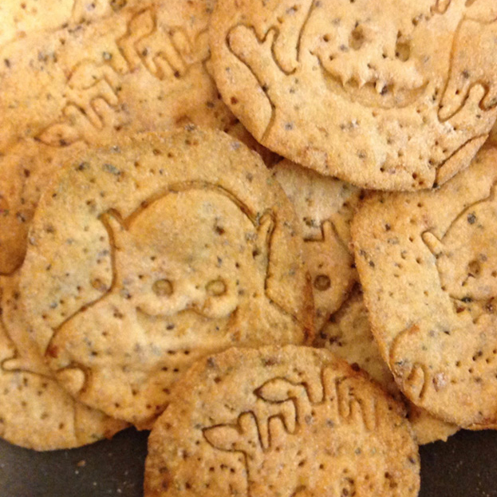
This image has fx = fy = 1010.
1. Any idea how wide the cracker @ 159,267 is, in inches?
2.8 inches.
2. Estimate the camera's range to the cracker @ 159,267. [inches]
9.6 inches.
